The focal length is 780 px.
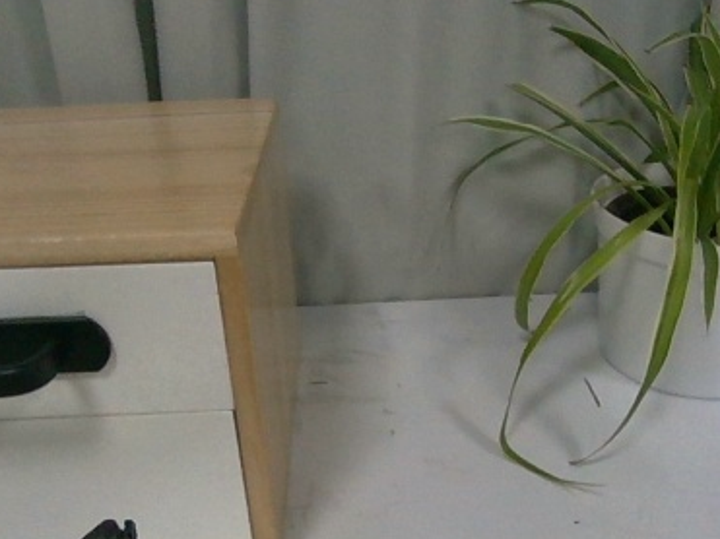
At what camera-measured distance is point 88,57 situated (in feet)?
1.92

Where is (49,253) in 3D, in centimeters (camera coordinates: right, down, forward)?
(-13.2, -0.7, 32.9)

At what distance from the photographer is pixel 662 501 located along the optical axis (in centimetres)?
47.5

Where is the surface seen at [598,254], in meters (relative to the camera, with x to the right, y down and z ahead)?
(0.157, -0.009, 0.515)

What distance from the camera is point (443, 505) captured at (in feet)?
1.56

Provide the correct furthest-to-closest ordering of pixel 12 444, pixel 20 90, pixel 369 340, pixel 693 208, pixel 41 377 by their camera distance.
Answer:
pixel 369 340 > pixel 20 90 > pixel 693 208 > pixel 12 444 > pixel 41 377

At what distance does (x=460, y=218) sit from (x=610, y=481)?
277mm

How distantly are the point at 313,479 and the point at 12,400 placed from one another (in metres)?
0.21

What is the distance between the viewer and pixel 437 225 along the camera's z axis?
0.69 metres

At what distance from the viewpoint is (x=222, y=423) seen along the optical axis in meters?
0.37

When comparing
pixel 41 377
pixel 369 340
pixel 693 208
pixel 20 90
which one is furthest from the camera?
pixel 369 340

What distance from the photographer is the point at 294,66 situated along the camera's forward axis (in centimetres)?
61.3

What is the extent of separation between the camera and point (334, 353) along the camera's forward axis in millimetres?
654

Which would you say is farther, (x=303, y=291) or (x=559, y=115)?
(x=303, y=291)

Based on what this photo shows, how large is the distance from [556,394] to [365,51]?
0.989 ft

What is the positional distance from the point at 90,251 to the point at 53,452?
0.12 meters

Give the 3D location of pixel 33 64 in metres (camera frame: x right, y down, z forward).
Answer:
(-0.247, -0.154, 0.598)

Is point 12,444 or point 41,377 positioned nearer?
point 41,377

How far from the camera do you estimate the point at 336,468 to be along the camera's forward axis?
515 millimetres

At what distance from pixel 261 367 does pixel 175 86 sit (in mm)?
308

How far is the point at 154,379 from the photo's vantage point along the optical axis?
0.36 meters

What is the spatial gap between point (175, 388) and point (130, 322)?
0.04m

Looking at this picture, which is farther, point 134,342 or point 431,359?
point 431,359
